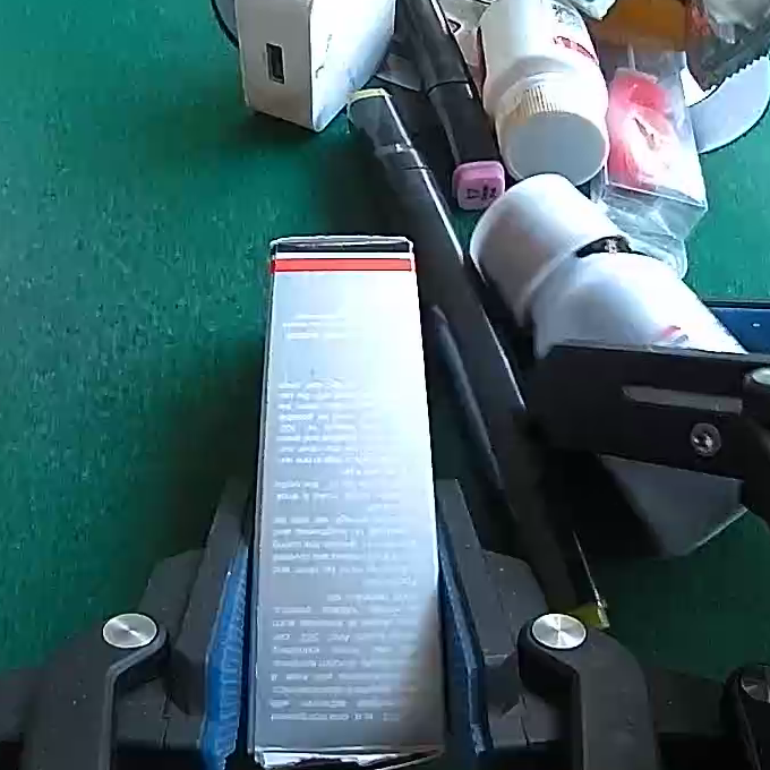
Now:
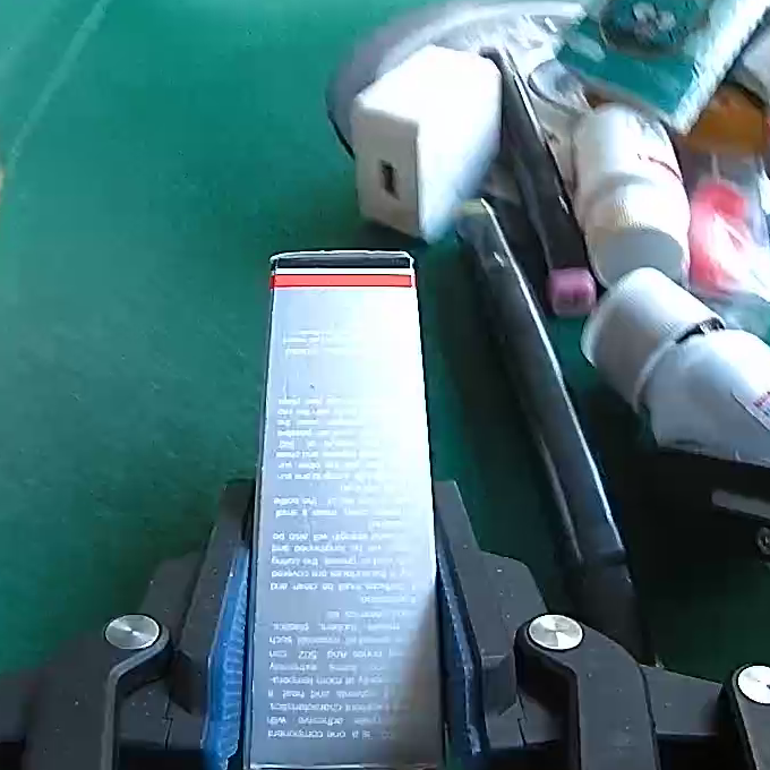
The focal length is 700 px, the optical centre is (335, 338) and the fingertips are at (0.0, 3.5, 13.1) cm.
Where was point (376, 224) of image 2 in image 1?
[261, 115]
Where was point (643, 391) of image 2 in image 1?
[530, 302]
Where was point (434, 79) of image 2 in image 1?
out of view
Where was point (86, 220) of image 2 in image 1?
out of view
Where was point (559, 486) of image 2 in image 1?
[475, 404]
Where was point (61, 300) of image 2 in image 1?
out of view
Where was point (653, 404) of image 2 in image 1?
[541, 318]
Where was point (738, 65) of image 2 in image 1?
out of view
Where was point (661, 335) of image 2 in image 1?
[556, 247]
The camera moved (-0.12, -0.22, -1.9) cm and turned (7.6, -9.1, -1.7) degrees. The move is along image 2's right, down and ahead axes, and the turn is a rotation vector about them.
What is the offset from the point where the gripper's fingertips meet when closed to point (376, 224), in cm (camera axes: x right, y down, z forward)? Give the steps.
In image 1: (261, 115)
Lens distortion: too large to triangulate
Depth by eye ≈ 22.4 cm
Right of the camera = (x − centre x) × depth / focal length = (376 − 335) × 22.4 / 700 = 1.3 cm
Down from the camera = (y − centre y) × depth / focal length = (224 − 338) × 22.4 / 700 = -3.6 cm
From the fingertips = (right, down, depth) − fingertips = (1.3, -3.6, 22.4) − (0.0, 3.5, 13.1) = (1.3, -7.1, 9.3) cm
Between the fingers? no
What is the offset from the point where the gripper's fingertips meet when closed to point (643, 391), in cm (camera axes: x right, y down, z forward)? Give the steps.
In image 1: (530, 302)
Lens distortion: too large to triangulate
Depth by eye ≈ 14.0 cm
Right of the camera ≈ 6.6 cm
Down from the camera ≈ 1.1 cm
From the fingertips = (right, down, depth) − fingertips = (6.6, 1.1, 14.0) − (0.0, 3.5, 13.1) = (6.6, -2.4, 0.9) cm
Between the fingers? no
